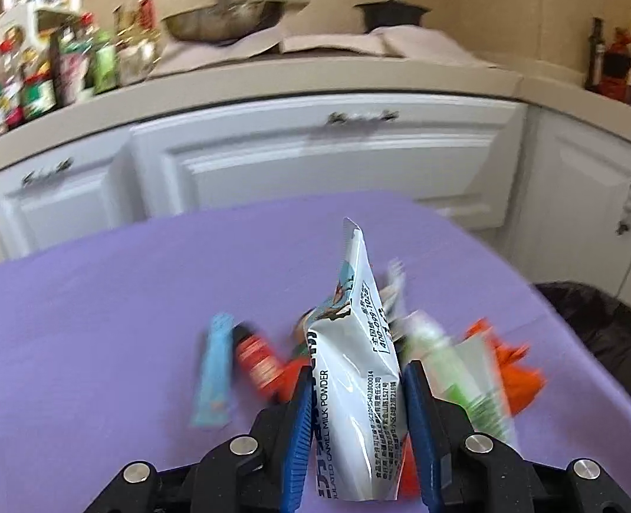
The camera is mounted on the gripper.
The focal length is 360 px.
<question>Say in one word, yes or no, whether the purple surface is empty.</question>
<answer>no</answer>
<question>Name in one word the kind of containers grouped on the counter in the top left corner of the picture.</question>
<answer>bottles</answer>
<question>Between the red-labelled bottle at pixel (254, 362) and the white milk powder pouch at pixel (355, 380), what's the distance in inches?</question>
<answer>4.7 inches</answer>
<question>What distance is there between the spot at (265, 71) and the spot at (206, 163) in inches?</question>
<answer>7.1 inches</answer>
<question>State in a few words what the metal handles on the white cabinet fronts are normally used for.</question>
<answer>pulling them open</answer>
